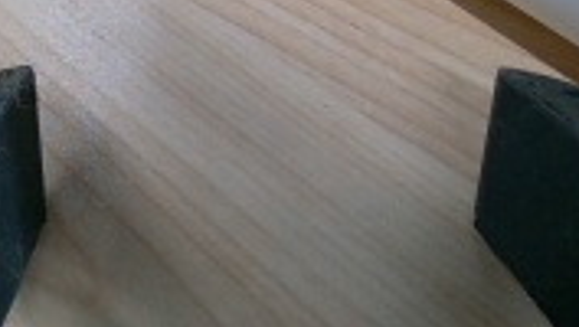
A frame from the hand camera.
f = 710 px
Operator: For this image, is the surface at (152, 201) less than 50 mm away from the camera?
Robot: no
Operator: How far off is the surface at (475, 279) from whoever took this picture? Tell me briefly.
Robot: Somewhere near 107 mm.
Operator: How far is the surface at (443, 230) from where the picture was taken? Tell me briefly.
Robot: Maybe 109 mm.
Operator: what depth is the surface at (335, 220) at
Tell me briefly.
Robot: About 108 mm from the camera.
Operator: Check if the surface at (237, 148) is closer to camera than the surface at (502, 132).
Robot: no
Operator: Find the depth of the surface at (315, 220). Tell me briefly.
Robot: Estimated at 107 mm.
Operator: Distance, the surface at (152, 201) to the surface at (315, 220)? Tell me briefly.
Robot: About 24 mm, straight-line.
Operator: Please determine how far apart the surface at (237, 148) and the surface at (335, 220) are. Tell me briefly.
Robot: They're about 18 mm apart.
